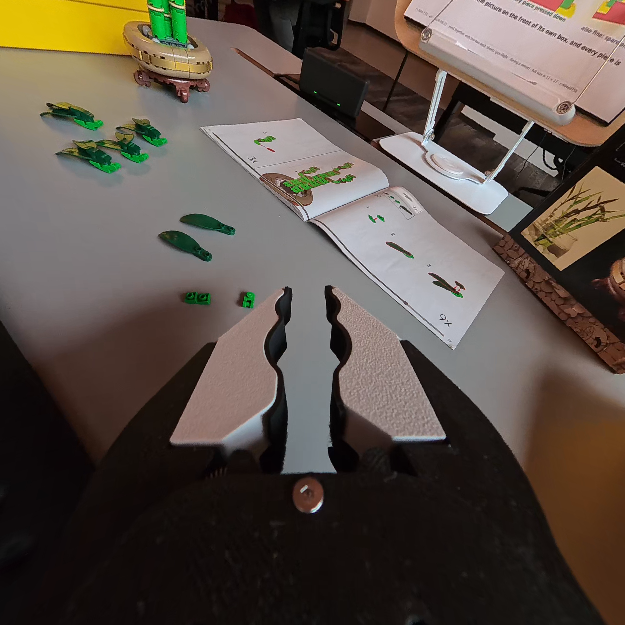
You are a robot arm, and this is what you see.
Please tell me the depth of pixel (321,20) as seen from the camera.

It's about 2095 millimetres away.

What is the depth value of pixel (609,503)?

Looks like 191 millimetres.

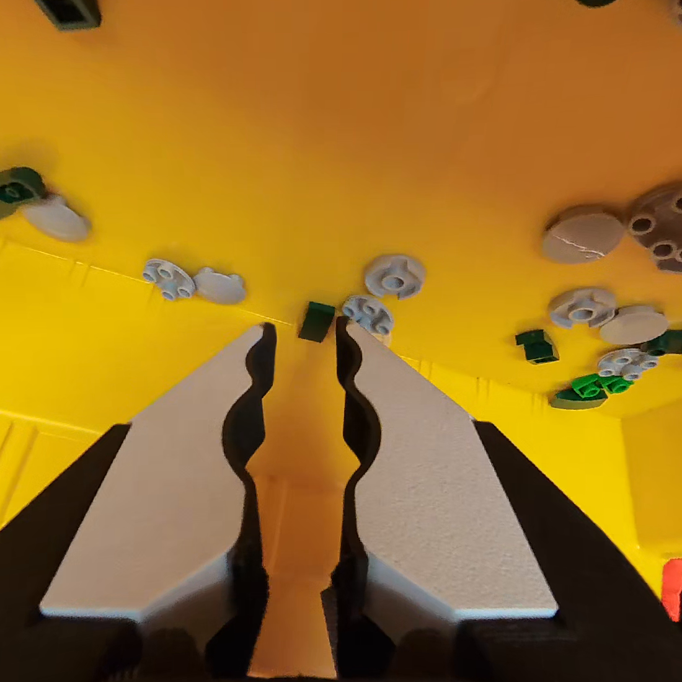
Please tell me the depth of pixel (123,670) as seen from the camera.

It's about 57 millimetres away.

What is the depth value of pixel (159,199)?

Looks like 119 millimetres.

